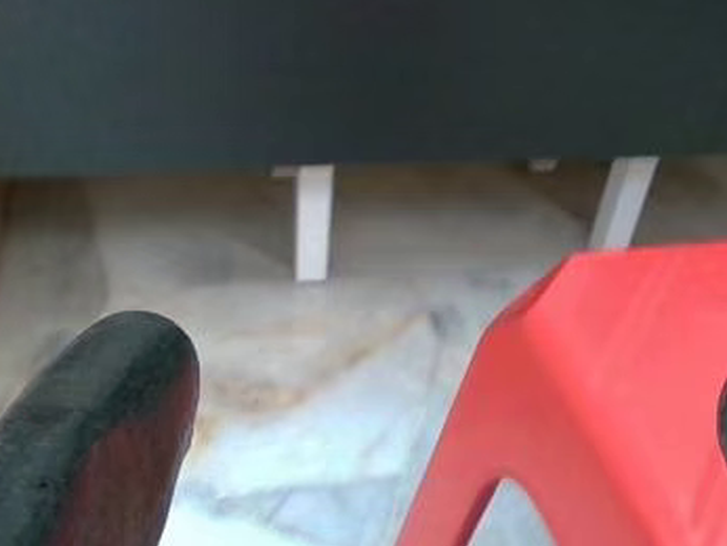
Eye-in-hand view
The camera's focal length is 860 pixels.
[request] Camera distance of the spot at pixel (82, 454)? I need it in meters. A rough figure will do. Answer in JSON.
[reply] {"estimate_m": 0.07}
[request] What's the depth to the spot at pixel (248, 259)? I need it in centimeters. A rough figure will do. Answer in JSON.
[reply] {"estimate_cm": 110}
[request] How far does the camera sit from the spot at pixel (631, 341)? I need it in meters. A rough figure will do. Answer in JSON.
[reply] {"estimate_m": 0.34}
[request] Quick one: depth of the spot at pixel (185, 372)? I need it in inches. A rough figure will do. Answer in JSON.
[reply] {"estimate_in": 4}
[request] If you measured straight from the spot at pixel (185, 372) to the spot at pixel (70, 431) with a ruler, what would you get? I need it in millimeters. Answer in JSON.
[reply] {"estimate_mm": 28}
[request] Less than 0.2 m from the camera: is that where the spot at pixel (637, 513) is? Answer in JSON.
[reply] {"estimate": false}
